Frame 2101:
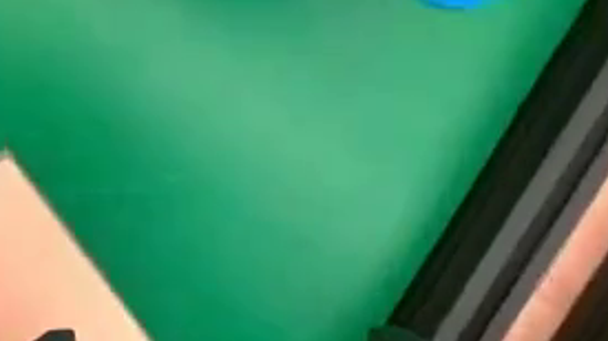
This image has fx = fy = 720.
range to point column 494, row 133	199 mm
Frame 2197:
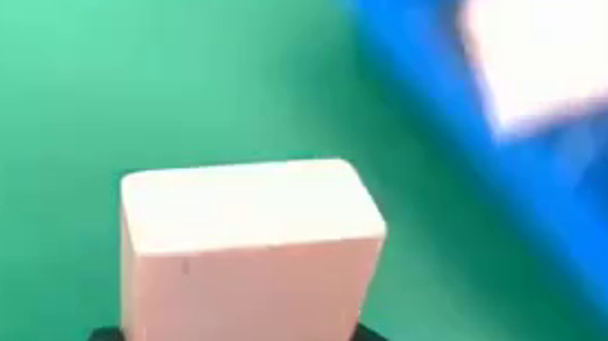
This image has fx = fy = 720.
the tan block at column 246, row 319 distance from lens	89 mm
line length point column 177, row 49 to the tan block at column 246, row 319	100 mm
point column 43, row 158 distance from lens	168 mm
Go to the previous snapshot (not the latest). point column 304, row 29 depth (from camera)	172 mm
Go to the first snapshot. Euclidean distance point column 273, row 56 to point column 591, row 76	81 mm
